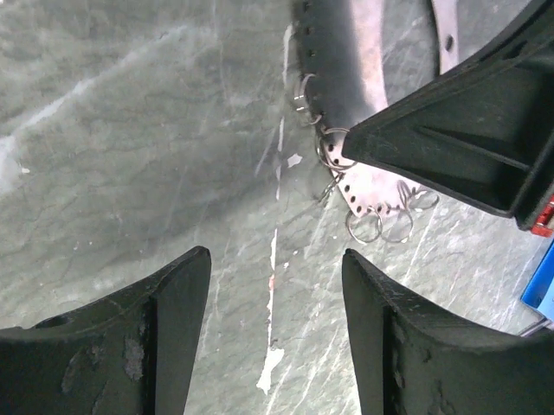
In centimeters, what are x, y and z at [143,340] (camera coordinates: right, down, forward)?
(-2.9, 2.9, 8.3)

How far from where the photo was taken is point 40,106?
0.129 meters

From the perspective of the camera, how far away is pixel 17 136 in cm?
12.8

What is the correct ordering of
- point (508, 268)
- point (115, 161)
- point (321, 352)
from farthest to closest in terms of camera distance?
point (508, 268), point (321, 352), point (115, 161)

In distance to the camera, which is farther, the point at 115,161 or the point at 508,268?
the point at 508,268

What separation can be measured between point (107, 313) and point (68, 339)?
0.022m

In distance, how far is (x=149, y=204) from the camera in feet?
0.524

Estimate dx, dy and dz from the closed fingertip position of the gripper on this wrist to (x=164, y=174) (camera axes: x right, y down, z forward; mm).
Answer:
(-47, -32, 10)

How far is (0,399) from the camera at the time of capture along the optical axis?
4.8 cm

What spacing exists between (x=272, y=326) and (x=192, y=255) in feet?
0.358

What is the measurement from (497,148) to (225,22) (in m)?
0.122

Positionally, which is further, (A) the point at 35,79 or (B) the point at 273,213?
(B) the point at 273,213

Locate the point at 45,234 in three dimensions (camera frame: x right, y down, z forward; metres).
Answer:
(-0.087, 0.010, 0.143)

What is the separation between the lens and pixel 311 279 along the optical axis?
0.746 feet

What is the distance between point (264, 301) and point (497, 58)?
160mm

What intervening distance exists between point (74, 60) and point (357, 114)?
13.7cm

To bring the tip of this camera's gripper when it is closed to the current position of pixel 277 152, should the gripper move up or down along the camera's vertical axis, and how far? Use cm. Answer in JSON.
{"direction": "up", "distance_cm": 4.6}

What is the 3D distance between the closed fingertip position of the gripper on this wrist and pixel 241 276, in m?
0.055

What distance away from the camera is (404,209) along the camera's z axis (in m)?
0.255

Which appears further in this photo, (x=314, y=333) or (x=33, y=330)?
(x=314, y=333)

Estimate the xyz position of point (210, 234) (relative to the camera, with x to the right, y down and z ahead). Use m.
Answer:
(-0.032, 0.013, 0.180)

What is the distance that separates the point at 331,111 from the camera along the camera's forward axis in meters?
0.195

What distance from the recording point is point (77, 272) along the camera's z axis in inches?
6.03

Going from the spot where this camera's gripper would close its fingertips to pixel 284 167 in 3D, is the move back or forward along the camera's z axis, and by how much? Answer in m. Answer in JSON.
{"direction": "forward", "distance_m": 0.041}

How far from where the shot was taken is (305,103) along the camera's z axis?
185mm

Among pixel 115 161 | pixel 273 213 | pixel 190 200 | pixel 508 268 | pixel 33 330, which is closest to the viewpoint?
pixel 33 330
